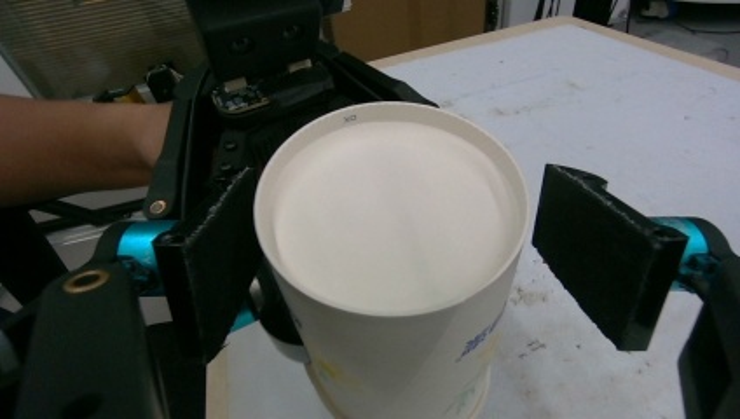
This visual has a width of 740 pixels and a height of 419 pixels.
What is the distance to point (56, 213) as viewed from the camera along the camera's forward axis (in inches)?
48.78

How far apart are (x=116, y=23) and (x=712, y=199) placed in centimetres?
217.9

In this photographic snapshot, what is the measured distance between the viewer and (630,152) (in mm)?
309

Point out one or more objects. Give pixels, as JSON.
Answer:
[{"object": "cup", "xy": [393, 243]}]

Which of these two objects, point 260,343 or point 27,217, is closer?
point 260,343

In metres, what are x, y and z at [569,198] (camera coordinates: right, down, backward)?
(0.046, -0.002, -0.086)

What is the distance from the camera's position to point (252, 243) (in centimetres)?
8.9

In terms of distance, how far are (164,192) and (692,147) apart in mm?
376

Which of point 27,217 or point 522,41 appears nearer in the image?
point 27,217

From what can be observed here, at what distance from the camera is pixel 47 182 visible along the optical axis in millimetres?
288

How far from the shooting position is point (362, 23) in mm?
1726

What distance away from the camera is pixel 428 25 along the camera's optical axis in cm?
175.4

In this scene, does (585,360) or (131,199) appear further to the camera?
(131,199)

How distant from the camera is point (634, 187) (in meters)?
0.28

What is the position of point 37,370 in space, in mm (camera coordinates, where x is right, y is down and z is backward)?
(-41, 20, -47)

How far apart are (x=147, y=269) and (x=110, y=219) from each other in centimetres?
147.7

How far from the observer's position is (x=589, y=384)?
180 mm

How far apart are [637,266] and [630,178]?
0.27 m
